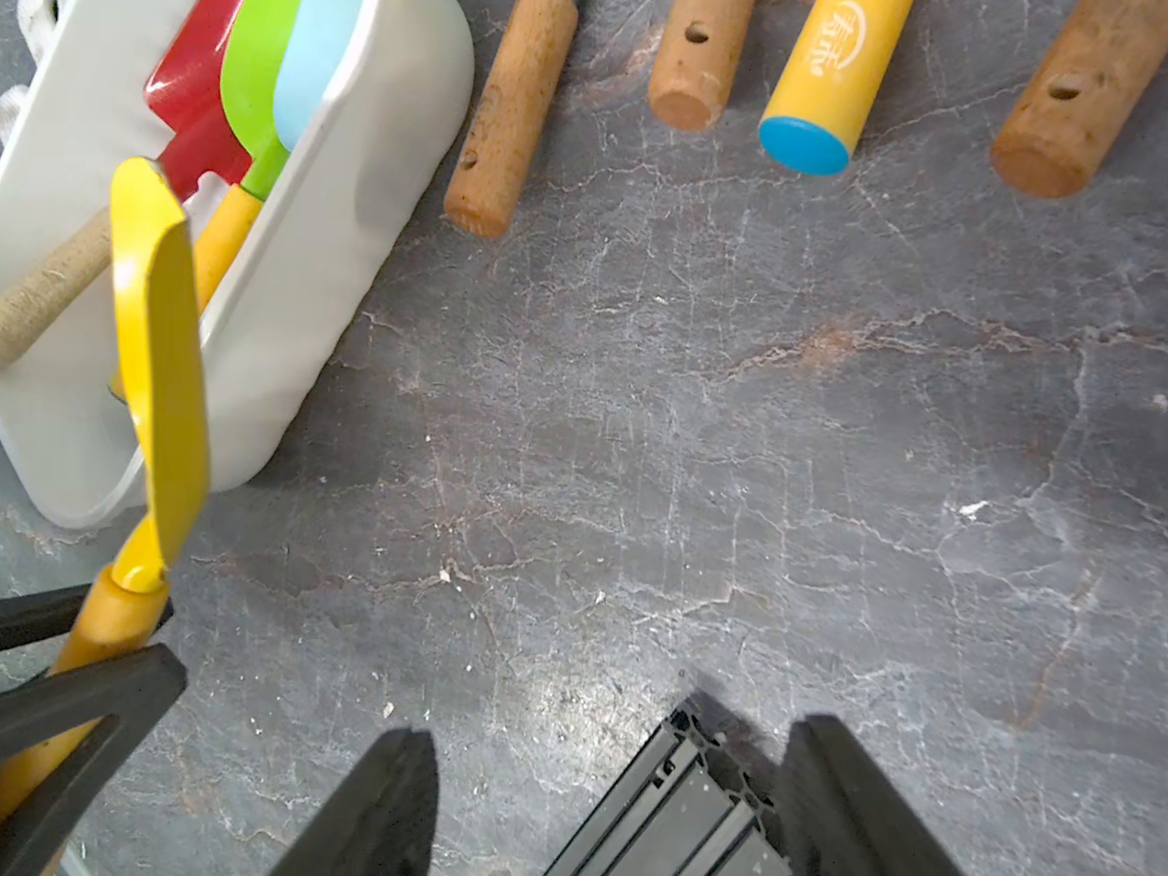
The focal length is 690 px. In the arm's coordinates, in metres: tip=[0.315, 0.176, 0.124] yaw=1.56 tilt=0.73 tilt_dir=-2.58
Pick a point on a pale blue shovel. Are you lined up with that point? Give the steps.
Pale blue shovel: at (322, 28)
Where the gripper would land if lowered straight down: (785, 629)
Offset right in the picture ~ -0.173 m
Offset up in the picture ~ 0.206 m
Picture right, in the arm's axes = (cos(yaw), sin(yaw)) = (cos(1.56), sin(1.56)) = (0.011, 1.000)
Picture up, in the arm's axes = (-sin(yaw), cos(yaw)) = (-1.000, 0.011)
Move = offset right * picture right + offset up * picture up = -0.173 * (0.011, 1.000) + 0.206 * (-1.000, 0.011) = (-0.208, -0.171) m
New position = tip + move = (0.315, 0.176) + (-0.208, -0.171) = (0.107, 0.005) m
Length of the move = sqrt((-0.208)**2 + (-0.171)**2) = 0.269 m
Lined up (within 0.02 m)? 0.269 >= 0.02, so no
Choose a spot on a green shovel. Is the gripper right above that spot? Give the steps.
Green shovel: at (259, 61)
Where the gripper would land if lowered straight down: (785, 629)
Offset right in the picture ~ -0.217 m
Offset up in the picture ~ 0.207 m
Picture right, in the arm's axes = (cos(yaw), sin(yaw)) = (cos(1.56), sin(1.56)) = (0.011, 1.000)
Picture up, in the arm's axes = (-sin(yaw), cos(yaw)) = (-1.000, 0.011)
Move = offset right * picture right + offset up * picture up = -0.217 * (0.011, 1.000) + 0.207 * (-1.000, 0.011) = (-0.209, -0.215) m
New position = tip + move = (0.315, 0.176) + (-0.209, -0.215) = (0.106, -0.039) m
Length of the move = sqrt((-0.209)**2 + (-0.215)**2) = 0.300 m
Lined up (within 0.02 m)? 0.300 >= 0.02, so no
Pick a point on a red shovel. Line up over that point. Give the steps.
Red shovel: at (196, 74)
Where the gripper would land if lowered straight down: (785, 629)
Offset right in the picture ~ -0.248 m
Offset up in the picture ~ 0.205 m
Picture right, in the arm's axes = (cos(yaw), sin(yaw)) = (cos(1.56), sin(1.56)) = (0.011, 1.000)
Picture up, in the arm's axes = (-sin(yaw), cos(yaw)) = (-1.000, 0.011)
Move = offset right * picture right + offset up * picture up = -0.248 * (0.011, 1.000) + 0.205 * (-1.000, 0.011) = (-0.208, -0.246) m
New position = tip + move = (0.315, 0.176) + (-0.208, -0.246) = (0.107, -0.070) m
Length of the move = sqrt((-0.208)**2 + (-0.246)**2) = 0.322 m
Lined up to begin with (within 0.02 m)? 0.322 >= 0.02, so no
